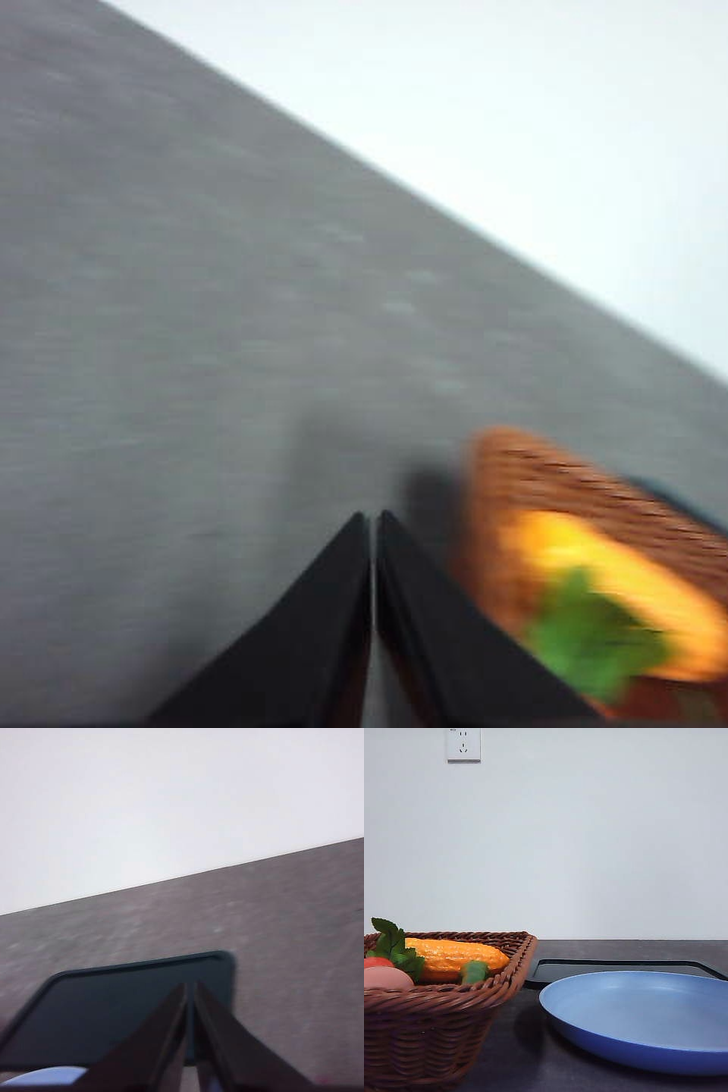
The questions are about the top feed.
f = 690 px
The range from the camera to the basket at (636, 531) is 33.5 centimetres.
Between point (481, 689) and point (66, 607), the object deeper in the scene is point (66, 607).
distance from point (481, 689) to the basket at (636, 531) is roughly 29.3 centimetres
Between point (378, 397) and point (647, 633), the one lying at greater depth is point (378, 397).
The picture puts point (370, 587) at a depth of 10.4 centimetres.
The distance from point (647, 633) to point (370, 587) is 18.5 centimetres.
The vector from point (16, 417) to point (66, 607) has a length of 7.9 centimetres.
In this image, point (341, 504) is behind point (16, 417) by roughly 5.9 centimetres.
